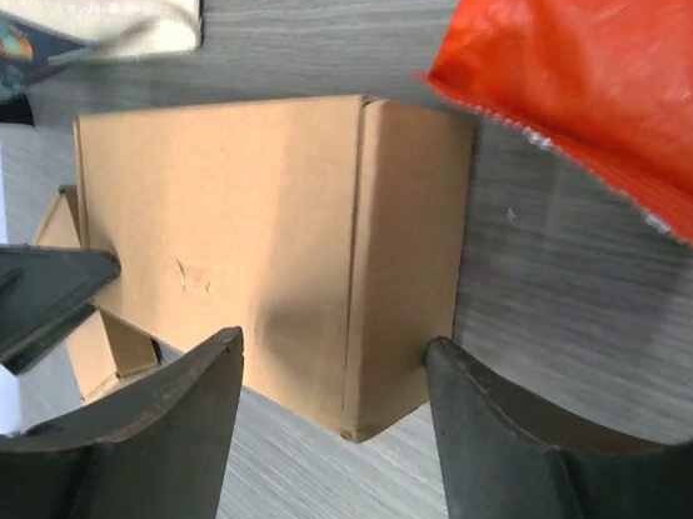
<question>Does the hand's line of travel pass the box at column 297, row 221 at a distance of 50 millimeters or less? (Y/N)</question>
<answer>Y.</answer>
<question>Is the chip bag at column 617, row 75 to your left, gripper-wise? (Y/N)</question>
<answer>N.</answer>
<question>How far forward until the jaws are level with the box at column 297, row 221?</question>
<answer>Roughly 17 millimeters.</answer>
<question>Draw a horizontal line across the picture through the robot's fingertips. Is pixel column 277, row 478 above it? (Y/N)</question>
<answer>N.</answer>
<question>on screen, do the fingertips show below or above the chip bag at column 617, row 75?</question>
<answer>In the image, the fingertips are below the chip bag at column 617, row 75.</answer>
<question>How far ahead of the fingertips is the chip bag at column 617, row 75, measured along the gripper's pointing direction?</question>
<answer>It's 23 millimeters.</answer>
